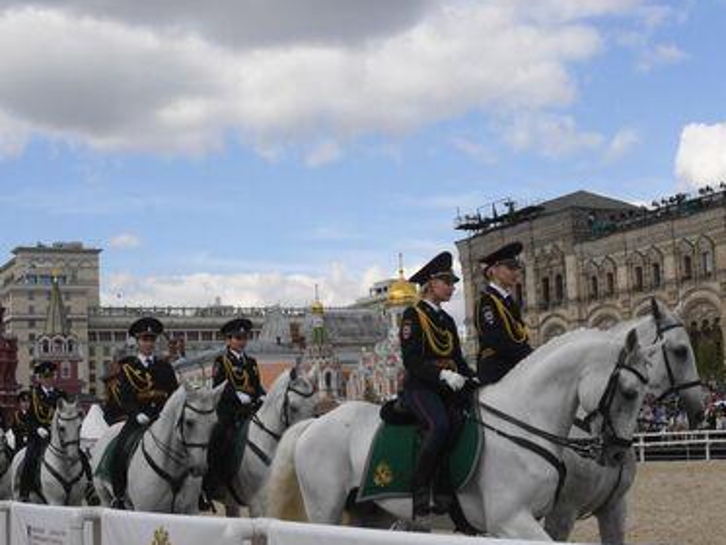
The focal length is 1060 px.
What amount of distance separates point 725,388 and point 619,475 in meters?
41.6

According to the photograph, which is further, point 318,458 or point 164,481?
point 164,481

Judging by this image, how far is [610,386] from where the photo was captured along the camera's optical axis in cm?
735

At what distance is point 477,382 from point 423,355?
469 millimetres

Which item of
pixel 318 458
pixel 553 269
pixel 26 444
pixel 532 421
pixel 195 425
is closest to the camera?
pixel 532 421

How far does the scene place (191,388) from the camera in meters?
11.8

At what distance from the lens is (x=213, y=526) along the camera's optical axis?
7.38 meters

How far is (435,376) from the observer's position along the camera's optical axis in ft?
25.5

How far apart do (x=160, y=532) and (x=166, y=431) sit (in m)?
3.50

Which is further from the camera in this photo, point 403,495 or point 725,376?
point 725,376

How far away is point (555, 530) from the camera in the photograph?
26.3ft

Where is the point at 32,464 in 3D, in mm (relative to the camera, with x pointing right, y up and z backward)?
(-5058, -2940, -16069)

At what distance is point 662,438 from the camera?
3505 centimetres

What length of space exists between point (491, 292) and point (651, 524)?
8.00 m

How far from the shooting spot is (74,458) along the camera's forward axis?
14.9 m

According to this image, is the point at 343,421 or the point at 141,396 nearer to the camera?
the point at 343,421

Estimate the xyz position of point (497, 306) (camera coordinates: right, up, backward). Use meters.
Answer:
(1.07, -0.28, -8.41)

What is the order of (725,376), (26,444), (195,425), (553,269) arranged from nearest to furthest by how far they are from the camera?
1. (195,425)
2. (26,444)
3. (725,376)
4. (553,269)

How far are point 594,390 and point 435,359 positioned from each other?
4.29 feet

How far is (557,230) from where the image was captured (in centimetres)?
7283

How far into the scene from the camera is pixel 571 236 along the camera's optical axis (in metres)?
71.7

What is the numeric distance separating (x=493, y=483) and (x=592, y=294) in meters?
64.1

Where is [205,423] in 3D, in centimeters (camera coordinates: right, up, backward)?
(-175, -168, -1168)
